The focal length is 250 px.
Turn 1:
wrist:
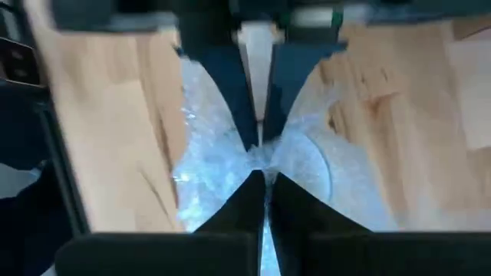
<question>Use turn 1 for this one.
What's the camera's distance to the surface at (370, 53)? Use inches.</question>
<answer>10.1 in.</answer>
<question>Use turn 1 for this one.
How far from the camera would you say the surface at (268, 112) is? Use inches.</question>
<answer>5.8 in.</answer>
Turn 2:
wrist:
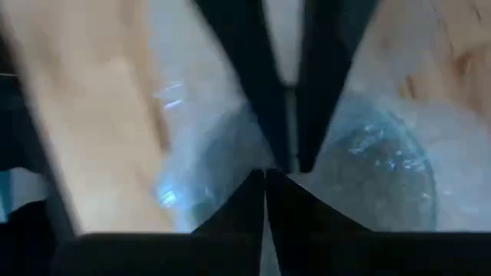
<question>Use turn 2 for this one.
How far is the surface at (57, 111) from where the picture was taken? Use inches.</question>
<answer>8.1 in.</answer>
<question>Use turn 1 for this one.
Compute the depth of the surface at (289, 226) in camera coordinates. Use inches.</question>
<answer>2.8 in.</answer>
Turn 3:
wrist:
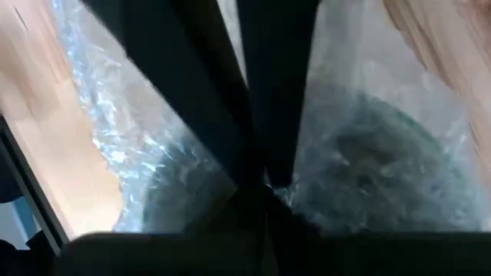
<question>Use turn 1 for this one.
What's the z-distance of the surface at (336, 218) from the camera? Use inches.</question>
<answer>2.5 in.</answer>
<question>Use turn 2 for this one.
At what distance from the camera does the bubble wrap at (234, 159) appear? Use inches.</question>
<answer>7.4 in.</answer>
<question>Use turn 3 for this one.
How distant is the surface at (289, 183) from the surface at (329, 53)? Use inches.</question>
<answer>4.0 in.</answer>
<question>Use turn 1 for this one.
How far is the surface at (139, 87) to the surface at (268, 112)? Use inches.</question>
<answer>7.0 in.</answer>
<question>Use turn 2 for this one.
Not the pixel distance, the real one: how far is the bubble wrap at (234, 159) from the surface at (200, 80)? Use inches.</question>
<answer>2.6 in.</answer>
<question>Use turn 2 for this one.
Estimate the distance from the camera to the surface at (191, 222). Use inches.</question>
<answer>7.8 in.</answer>
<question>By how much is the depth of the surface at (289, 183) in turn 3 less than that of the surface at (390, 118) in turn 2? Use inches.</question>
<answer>3.5 in.</answer>
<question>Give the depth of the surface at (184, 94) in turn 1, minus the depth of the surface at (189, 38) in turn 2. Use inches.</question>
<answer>3.1 in.</answer>
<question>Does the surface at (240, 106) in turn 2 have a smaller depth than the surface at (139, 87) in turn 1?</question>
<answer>Yes.</answer>
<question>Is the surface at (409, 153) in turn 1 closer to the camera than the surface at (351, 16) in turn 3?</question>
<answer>No.</answer>
